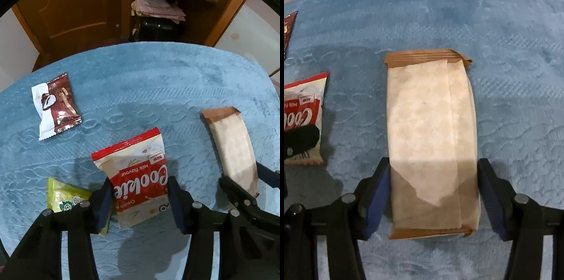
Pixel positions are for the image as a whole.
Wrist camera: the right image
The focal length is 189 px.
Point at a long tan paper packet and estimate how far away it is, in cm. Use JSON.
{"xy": [431, 129], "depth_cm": 11.1}
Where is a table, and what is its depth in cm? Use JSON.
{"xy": [542, 54], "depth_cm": 14.2}
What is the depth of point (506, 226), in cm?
6.2
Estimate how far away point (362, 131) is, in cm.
13.4
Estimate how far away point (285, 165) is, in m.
0.129
